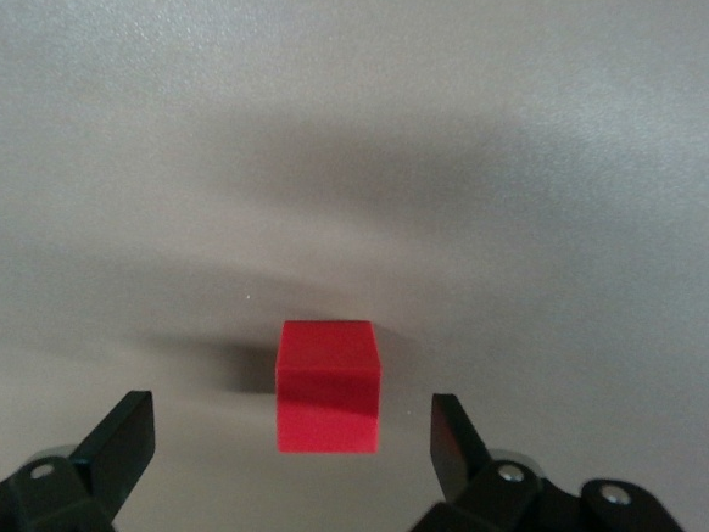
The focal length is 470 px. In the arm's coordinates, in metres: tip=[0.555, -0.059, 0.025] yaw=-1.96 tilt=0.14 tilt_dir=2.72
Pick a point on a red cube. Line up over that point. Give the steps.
Red cube: at (329, 386)
Spot straight below the gripper: (293, 423)
Offset right in the picture ≈ 0.013 m
Offset up in the picture ≈ 0.021 m
Picture right, in the arm's axes = (cos(yaw), sin(yaw)) = (cos(-1.96), sin(-1.96)) = (-0.379, -0.925)
Picture up, in the arm's axes = (-sin(yaw), cos(yaw)) = (0.925, -0.379)
Move = offset right × picture right + offset up × picture up = 0.013 × (-0.379, -0.925) + 0.021 × (0.925, -0.379) = (0.014, -0.020) m
New position = tip + move = (0.555, -0.059) + (0.014, -0.020) = (0.569, -0.079) m
Length of the move = √(0.014² + (-0.020)²) = 0.024 m
Lined up before moving (within 0.02 m)? 0.024 ≥ 0.02, so no
